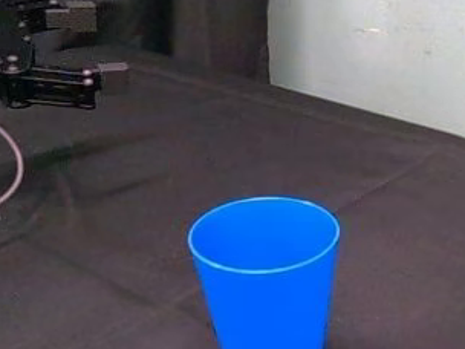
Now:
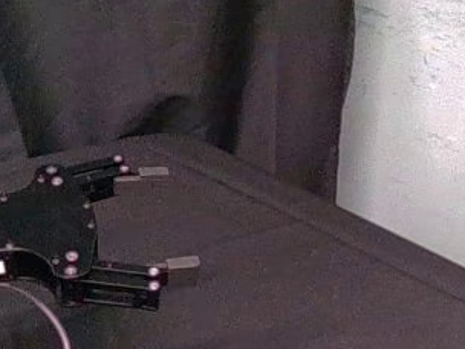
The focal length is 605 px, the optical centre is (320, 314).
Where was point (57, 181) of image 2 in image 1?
out of view
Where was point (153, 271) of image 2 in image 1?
[87, 72]
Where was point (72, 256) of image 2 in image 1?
[13, 58]
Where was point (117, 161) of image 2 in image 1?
out of view
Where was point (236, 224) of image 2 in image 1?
[172, 100]
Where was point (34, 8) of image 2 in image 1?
out of view
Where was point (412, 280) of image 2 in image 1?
[333, 125]
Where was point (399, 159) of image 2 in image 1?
[330, 59]
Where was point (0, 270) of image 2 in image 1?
out of view
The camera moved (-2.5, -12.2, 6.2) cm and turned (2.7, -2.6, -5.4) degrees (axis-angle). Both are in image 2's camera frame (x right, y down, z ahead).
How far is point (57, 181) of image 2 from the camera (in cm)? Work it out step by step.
Same point in image 1: out of view, so can't triangulate
Depth by eye ≈ 34.2 cm
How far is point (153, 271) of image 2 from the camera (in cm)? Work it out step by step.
Same point in image 1: (87, 72)
Lens distortion: small
Corrected for the turn = (87, 72) rotated by (-2.7, 2.6, 5.4) degrees = (143, 89)
Parallax in y = 89 − 271 = -182 px
Pixels from centre = 89 − 314 = -225 px
Depth = (focal length × move down − pixels from centre × move ahead) ÷ parallax = (605 × (-12.2) − (-225) × 6.2) ÷ (-182) = (-7381 − (-1395)) ÷ (-182) = -5986 ÷ (-182) = 32.9 cm
